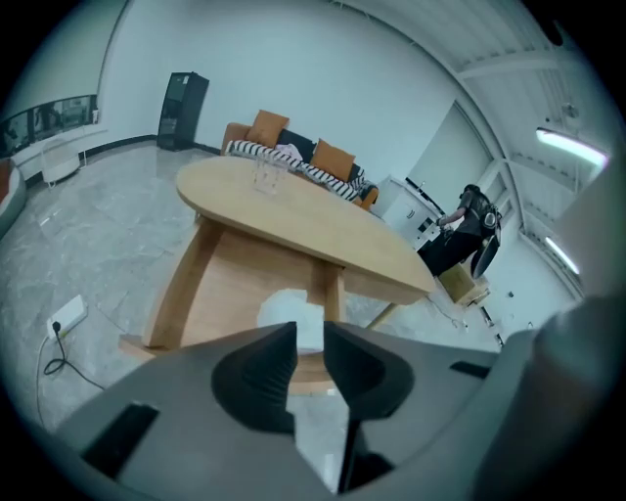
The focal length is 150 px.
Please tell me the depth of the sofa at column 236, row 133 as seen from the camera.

~117.8 centimetres.

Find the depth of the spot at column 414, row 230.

~191.1 centimetres.

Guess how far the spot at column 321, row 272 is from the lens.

~40.0 centimetres.

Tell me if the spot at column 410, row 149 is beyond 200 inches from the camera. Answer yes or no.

No.

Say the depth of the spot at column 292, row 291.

~28.3 centimetres.

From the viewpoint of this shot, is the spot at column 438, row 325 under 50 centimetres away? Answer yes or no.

No.

